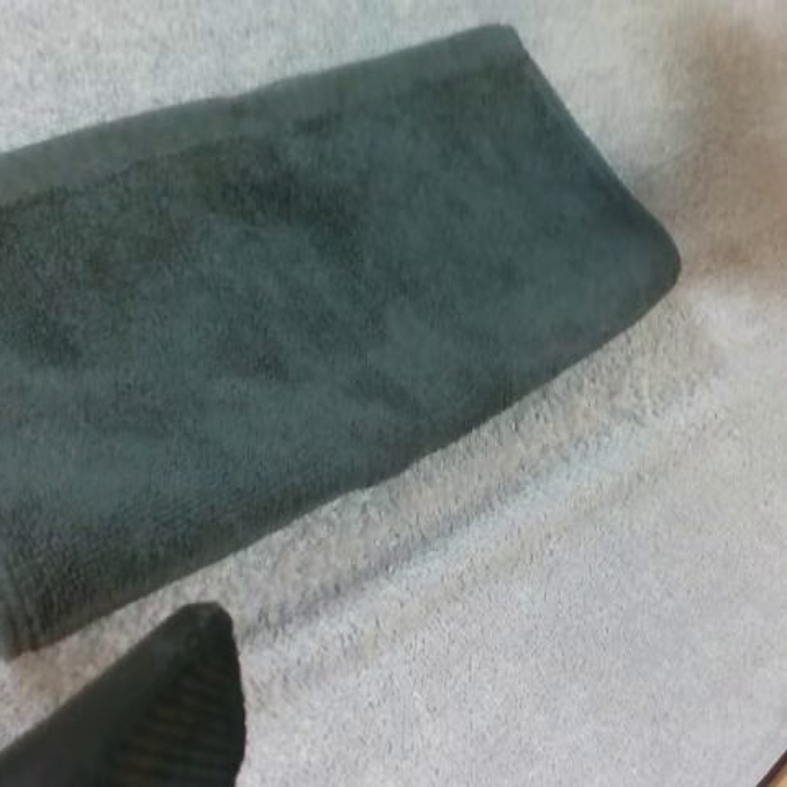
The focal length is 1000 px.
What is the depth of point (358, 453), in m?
0.337
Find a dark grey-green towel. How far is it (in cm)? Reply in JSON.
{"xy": [223, 310], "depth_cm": 32.9}
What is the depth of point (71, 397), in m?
0.295
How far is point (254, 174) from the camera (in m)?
0.346
